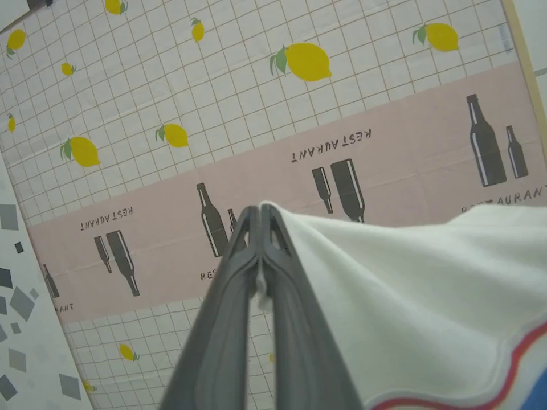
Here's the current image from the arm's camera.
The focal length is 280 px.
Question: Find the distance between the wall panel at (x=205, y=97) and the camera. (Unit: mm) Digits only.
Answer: 621

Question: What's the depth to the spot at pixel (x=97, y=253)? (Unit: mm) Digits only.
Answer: 710

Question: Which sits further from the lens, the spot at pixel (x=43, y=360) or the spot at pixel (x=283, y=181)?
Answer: spot at pixel (x=43, y=360)

